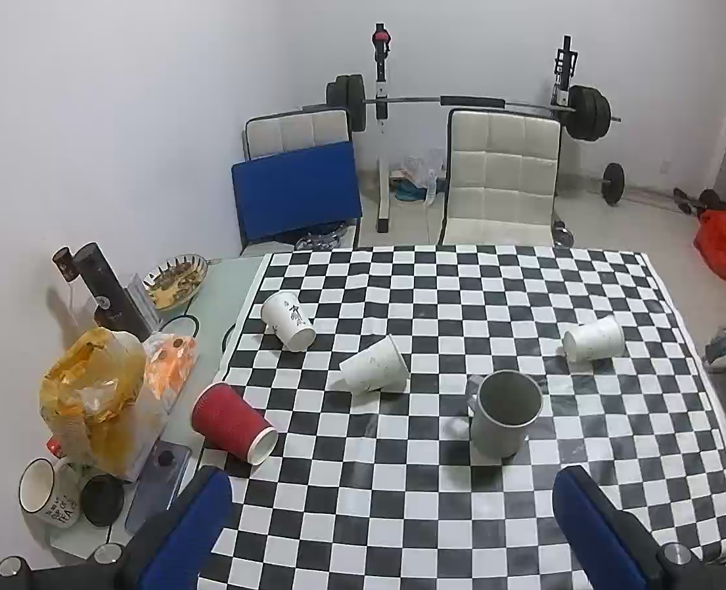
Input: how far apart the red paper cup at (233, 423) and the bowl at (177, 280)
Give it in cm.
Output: 47.9 cm
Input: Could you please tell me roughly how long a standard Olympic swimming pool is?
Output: A standard Olympic swimming pool is 50 metres long.
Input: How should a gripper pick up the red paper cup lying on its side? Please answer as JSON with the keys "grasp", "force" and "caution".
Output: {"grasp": "close the fingers across the sides of the cup", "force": "gentle", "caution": "avoid crushing the paper wall or letting the cup roll away"}
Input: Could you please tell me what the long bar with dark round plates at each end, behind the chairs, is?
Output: It is a barbell with weight plates, resting on a rack.
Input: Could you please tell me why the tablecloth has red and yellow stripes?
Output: The tablecloth actually has a black and white checkered pattern, not red and yellow stripes.
